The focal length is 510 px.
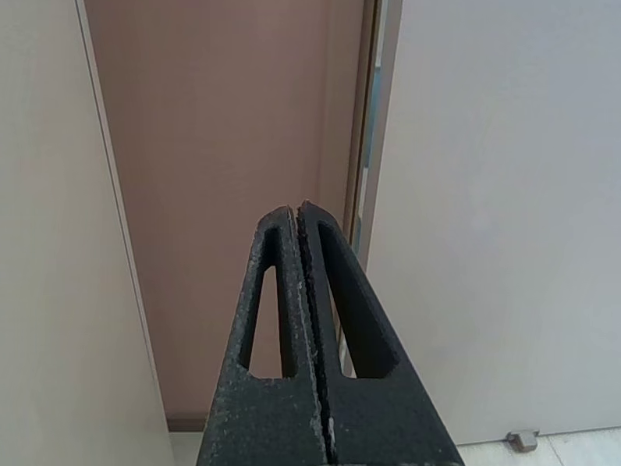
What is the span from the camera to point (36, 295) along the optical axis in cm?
32.1

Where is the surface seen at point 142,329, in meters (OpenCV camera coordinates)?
(-0.224, 0.128, 0.652)

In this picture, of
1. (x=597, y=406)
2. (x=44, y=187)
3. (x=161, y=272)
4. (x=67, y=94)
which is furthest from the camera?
(x=597, y=406)

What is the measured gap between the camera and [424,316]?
0.71 meters

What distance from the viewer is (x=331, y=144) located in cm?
65.4

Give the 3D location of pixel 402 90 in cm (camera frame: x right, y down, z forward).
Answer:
(9.2, -14.6, 53.4)

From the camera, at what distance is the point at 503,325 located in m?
0.74

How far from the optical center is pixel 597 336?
0.78 m

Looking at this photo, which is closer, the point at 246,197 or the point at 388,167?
the point at 388,167

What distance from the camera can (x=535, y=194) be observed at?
62.2 cm

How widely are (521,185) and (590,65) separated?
0.14 m

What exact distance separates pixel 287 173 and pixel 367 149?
0.13 metres

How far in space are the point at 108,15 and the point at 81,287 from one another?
1.019 feet

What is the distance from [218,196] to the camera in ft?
2.22

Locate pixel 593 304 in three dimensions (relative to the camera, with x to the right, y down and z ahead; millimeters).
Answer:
(385, 99, 741)

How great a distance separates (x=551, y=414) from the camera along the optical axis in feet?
2.88

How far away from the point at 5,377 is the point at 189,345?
0.56 meters

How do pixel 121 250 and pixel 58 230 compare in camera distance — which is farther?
pixel 121 250

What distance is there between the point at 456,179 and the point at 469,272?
14.0cm

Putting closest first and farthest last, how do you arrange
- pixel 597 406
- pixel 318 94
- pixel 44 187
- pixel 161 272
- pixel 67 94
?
pixel 44 187, pixel 67 94, pixel 318 94, pixel 161 272, pixel 597 406

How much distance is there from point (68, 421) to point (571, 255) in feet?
2.02

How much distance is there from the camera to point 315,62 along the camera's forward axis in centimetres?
59.5

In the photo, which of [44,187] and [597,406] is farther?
[597,406]
